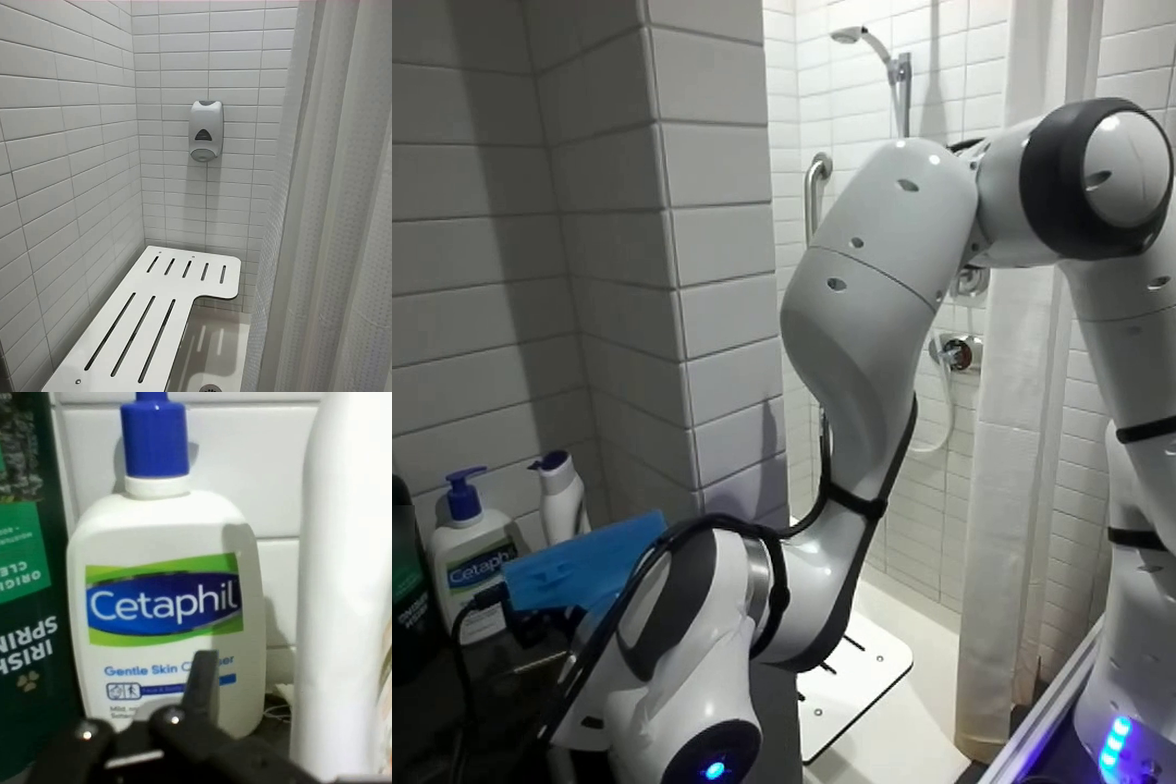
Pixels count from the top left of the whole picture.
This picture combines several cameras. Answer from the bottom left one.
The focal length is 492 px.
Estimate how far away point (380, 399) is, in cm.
13.3
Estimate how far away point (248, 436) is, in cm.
27.0
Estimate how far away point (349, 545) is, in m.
0.133
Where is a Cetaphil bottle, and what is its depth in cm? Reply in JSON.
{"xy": [165, 535], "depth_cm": 22.5}
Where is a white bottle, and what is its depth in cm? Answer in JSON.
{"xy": [352, 578], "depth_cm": 13.5}
